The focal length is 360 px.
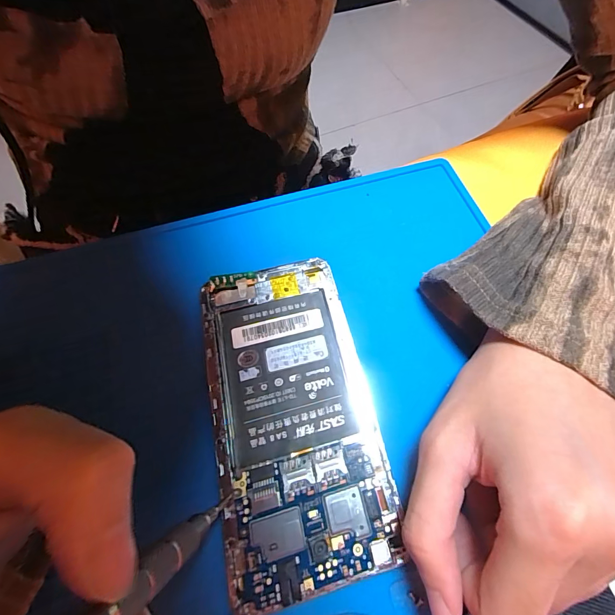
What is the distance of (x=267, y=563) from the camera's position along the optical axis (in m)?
0.145

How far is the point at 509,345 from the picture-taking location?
147 millimetres

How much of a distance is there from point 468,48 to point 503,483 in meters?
2.084

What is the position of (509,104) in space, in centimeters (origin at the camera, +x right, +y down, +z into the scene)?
(89.0, -89.5, 140.4)

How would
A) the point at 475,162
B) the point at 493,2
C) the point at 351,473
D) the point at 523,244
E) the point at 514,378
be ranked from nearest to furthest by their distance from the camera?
the point at 514,378 → the point at 351,473 → the point at 523,244 → the point at 475,162 → the point at 493,2

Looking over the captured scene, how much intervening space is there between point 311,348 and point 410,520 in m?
0.082

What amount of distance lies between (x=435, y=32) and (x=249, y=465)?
7.087 feet

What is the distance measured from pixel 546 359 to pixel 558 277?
0.135 feet

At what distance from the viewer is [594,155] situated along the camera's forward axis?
0.178 m

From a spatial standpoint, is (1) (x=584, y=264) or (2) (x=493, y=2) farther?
(2) (x=493, y=2)

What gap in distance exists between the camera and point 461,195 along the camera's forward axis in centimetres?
21.9

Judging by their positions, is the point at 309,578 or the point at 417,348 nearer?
the point at 309,578

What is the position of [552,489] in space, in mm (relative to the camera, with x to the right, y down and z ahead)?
(70, 51, 99)

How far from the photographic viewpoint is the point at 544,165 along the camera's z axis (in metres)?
0.229

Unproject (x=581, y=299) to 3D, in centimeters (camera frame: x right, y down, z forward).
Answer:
(11.9, -0.3, 14.3)

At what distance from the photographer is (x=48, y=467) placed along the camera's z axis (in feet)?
0.298

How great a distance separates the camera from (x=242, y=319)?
189mm

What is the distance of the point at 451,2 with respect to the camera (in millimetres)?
1594

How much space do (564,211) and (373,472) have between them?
159 millimetres

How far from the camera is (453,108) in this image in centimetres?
142.0

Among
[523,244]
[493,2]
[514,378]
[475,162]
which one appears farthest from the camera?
[493,2]

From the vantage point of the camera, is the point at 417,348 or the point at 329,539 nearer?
the point at 329,539

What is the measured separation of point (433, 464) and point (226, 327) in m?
0.113
